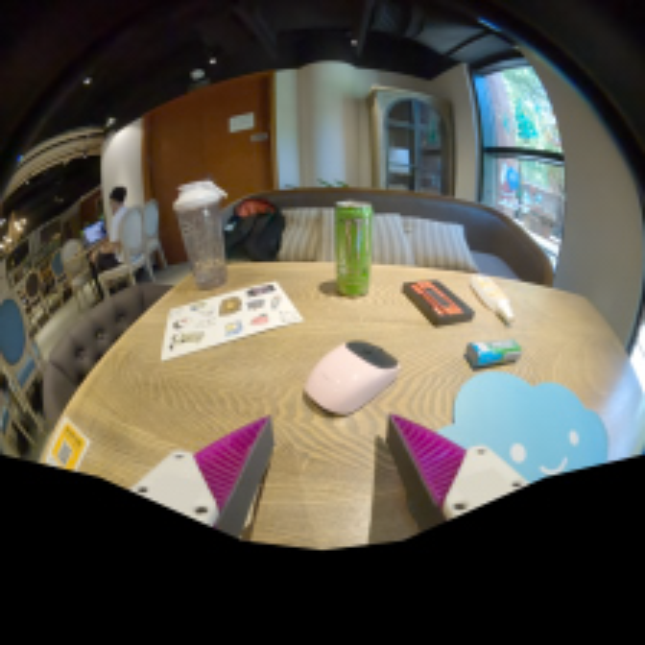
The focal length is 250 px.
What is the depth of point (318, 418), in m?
0.22
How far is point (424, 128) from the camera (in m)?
1.77
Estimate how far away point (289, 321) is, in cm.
36.1
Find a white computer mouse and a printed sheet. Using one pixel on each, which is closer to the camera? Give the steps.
White computer mouse: pixel (349, 375), depth ≈ 22.9 cm
Printed sheet: pixel (228, 315), depth ≈ 38.3 cm
Compare the depths: 22.9 < 38.3
Answer: white computer mouse
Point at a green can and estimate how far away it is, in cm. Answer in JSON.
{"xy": [352, 246], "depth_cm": 36.6}
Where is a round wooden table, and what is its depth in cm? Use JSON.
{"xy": [289, 433], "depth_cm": 21.0}
